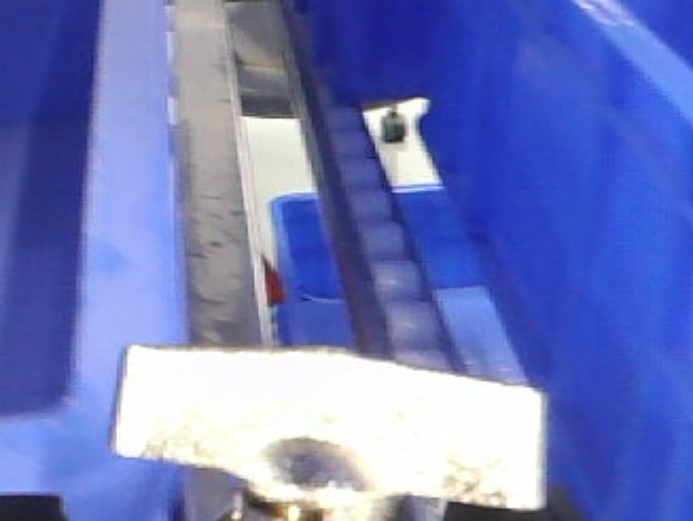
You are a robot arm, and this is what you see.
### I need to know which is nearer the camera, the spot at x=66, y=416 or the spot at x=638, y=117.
The spot at x=66, y=416

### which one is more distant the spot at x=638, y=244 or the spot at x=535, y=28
The spot at x=535, y=28

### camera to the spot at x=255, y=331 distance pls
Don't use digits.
Forty-two centimetres

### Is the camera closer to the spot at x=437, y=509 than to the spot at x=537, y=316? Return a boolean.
True

